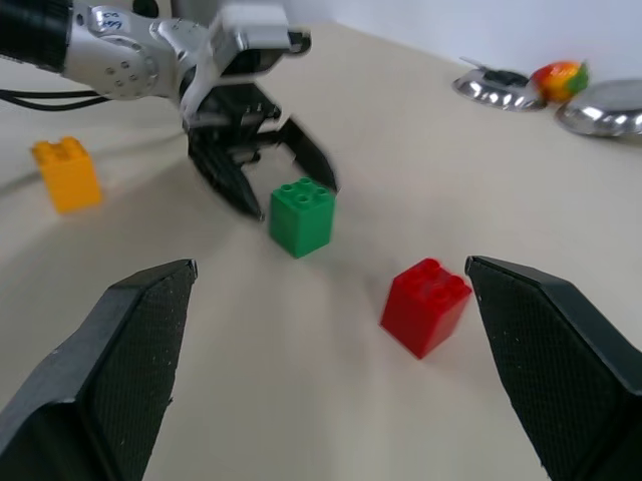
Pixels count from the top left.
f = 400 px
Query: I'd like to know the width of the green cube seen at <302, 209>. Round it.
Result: 4 cm
